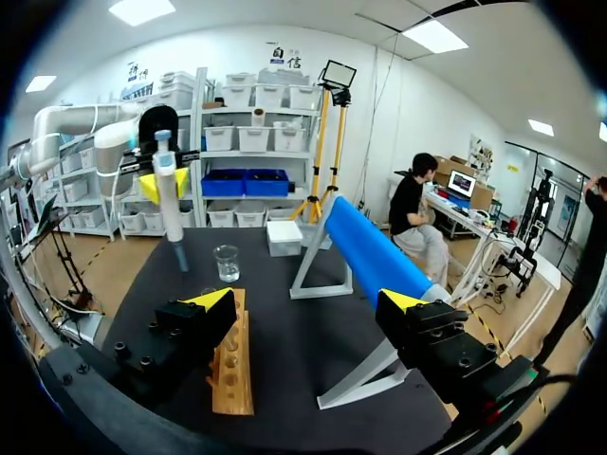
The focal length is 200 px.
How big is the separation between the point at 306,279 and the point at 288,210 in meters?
1.765

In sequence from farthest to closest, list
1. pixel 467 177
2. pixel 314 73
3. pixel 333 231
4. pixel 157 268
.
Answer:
pixel 314 73 → pixel 467 177 → pixel 157 268 → pixel 333 231

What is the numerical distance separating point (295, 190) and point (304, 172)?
47.4 cm

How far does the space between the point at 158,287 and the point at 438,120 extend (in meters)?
3.782

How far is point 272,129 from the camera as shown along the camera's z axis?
171.2cm

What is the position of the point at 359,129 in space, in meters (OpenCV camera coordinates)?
(0.674, -1.186, 2.329)

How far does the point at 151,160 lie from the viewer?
8.22 inches

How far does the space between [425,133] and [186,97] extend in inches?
128.26

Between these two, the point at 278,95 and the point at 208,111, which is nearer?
the point at 208,111

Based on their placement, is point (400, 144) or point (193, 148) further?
point (400, 144)

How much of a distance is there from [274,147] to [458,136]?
334.8 cm

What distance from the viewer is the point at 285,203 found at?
92.87 inches

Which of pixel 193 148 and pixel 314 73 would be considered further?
pixel 314 73

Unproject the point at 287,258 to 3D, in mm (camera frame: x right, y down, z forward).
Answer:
(-63, 118, 632)

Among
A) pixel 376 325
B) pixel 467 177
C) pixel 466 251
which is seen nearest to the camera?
pixel 376 325

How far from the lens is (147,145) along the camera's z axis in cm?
21.2

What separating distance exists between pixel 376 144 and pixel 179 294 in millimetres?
2701

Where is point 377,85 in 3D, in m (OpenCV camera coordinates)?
(0.940, -1.812, 2.107)

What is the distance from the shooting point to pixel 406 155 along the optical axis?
263.0 cm

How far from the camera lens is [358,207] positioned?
272.2 centimetres

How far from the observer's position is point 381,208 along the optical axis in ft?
9.480

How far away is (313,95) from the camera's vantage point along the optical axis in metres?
1.581

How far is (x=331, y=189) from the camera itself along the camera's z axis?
2136 mm
